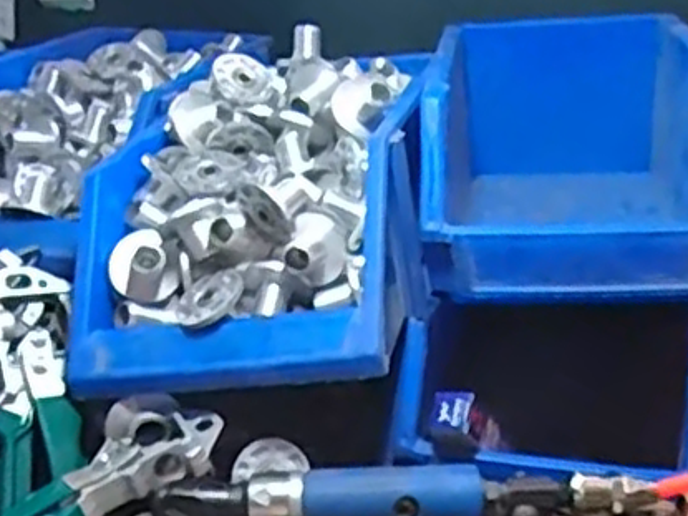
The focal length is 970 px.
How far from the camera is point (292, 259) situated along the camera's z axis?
575mm

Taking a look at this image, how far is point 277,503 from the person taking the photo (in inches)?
20.39

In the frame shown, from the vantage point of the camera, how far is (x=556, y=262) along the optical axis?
58.1 centimetres

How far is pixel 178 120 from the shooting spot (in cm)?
67.5

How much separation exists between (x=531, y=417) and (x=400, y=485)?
0.640 m

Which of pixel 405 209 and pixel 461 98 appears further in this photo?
pixel 461 98

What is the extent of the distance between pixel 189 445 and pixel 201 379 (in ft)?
0.152

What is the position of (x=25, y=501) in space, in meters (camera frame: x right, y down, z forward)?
(-0.177, 0.136, 0.547)

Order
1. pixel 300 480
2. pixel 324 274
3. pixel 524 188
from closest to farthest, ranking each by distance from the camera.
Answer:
pixel 300 480
pixel 324 274
pixel 524 188

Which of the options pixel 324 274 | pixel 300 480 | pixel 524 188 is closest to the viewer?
pixel 300 480

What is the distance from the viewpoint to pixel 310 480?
0.523 m

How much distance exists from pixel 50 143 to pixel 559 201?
0.410m

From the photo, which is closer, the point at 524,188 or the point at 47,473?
the point at 47,473

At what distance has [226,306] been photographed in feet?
1.903

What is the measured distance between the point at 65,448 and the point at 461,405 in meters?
0.241

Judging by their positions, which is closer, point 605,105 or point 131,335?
point 131,335

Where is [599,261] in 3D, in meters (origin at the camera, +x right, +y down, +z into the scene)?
(0.153, 0.002, 0.574)

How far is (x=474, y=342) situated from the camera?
3.633ft

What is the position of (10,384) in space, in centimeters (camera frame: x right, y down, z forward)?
(-19.8, 7.5, 58.6)

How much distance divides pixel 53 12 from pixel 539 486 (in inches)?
31.51

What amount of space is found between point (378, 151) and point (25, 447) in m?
0.271

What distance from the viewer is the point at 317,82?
2.234ft

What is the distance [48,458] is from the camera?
1.870 feet
